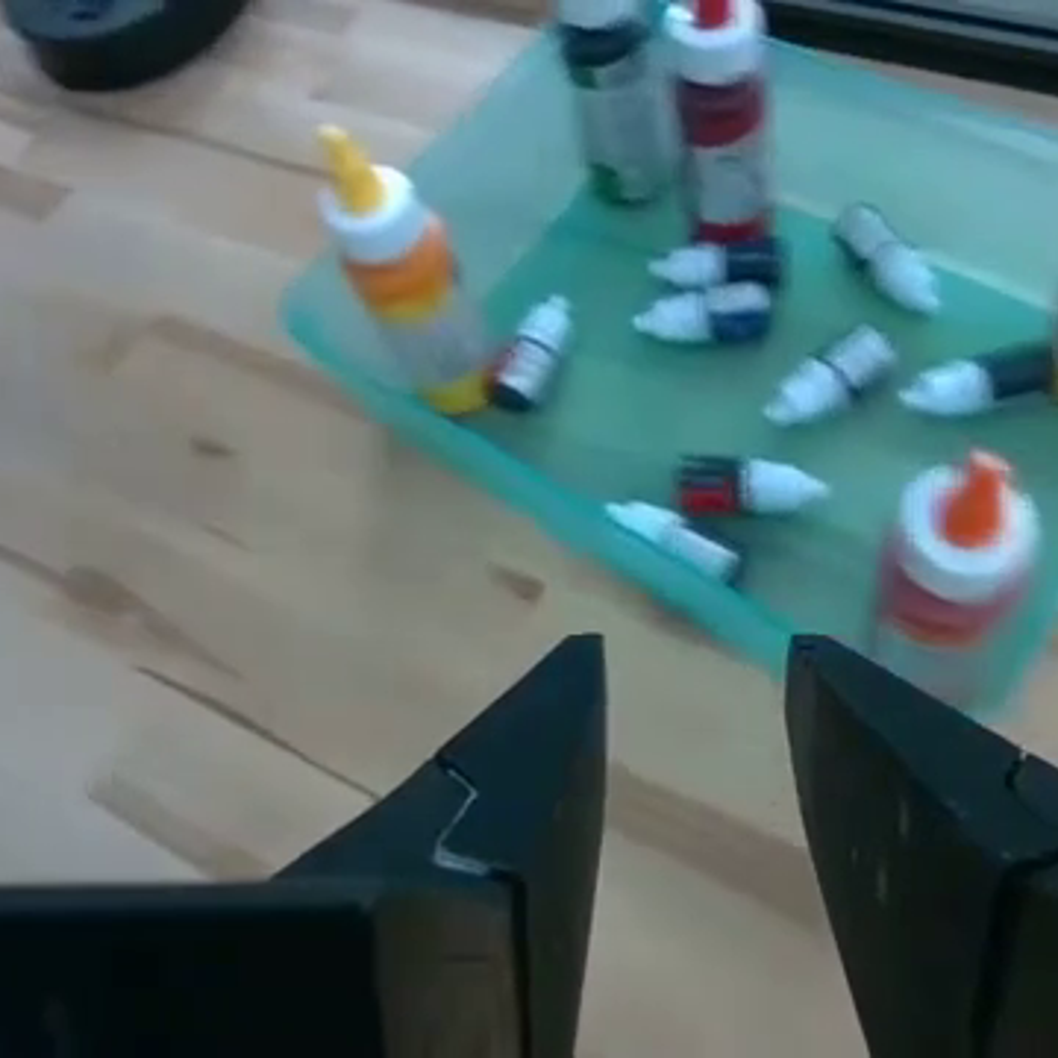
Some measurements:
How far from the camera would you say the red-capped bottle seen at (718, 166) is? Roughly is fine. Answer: About 33 cm.
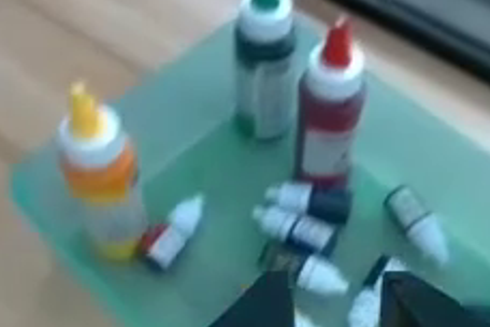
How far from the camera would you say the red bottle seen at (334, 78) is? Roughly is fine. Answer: About 34 cm.
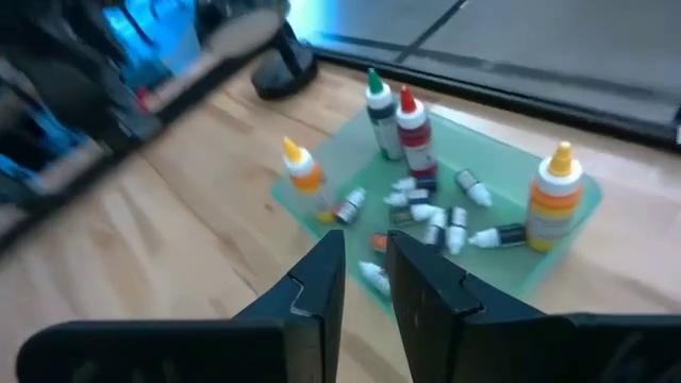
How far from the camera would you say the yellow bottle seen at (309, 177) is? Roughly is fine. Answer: About 36 cm.
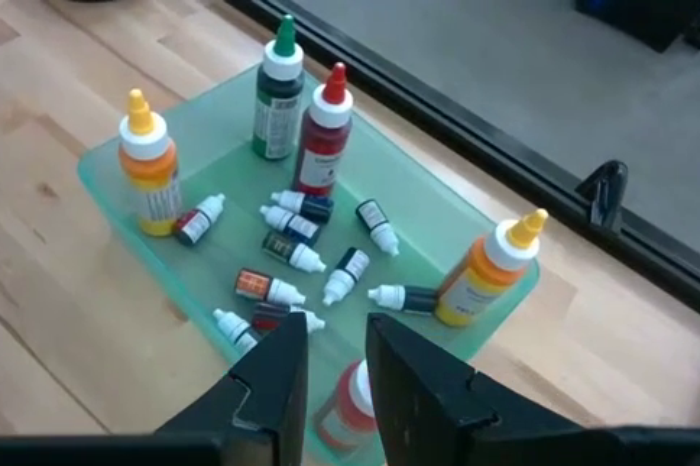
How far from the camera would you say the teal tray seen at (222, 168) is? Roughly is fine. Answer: About 39 cm.
